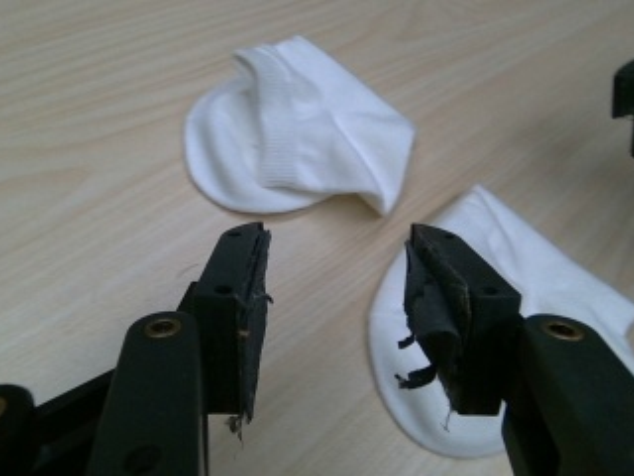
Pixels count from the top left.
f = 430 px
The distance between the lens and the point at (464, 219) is 16.1 cm.
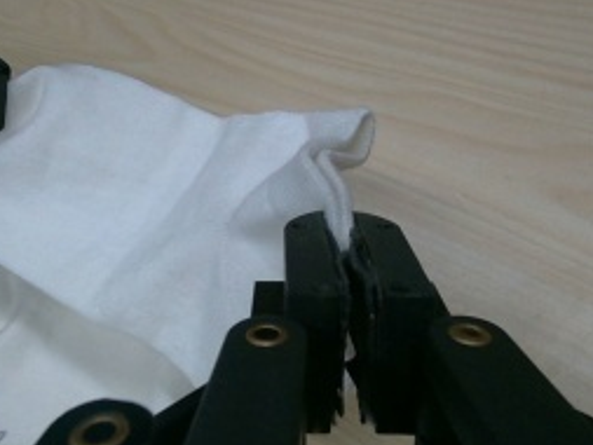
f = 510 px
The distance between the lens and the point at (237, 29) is 26.1 cm.
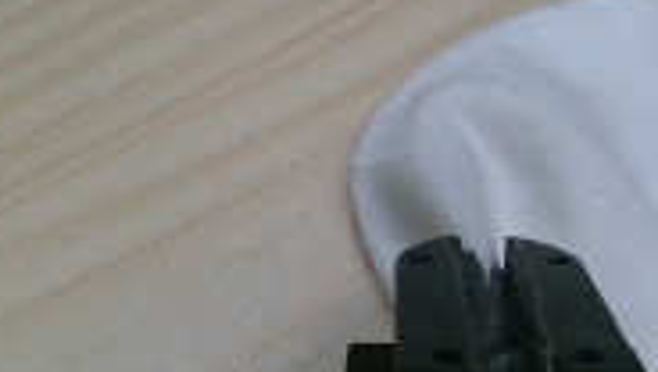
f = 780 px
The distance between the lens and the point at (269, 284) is 11.9 cm.
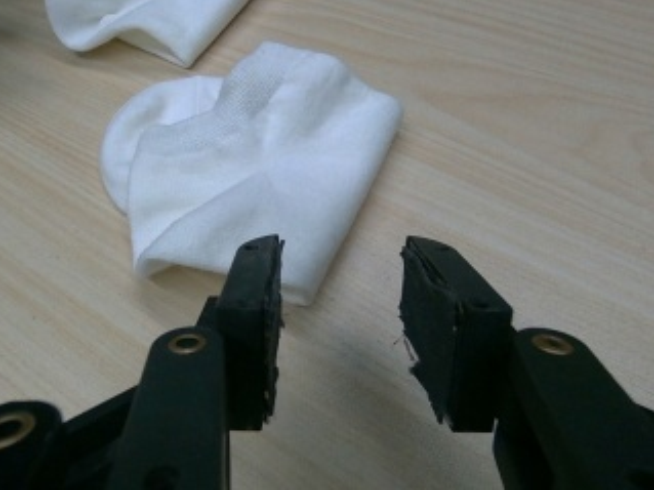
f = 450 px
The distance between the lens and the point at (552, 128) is 16.8 cm.
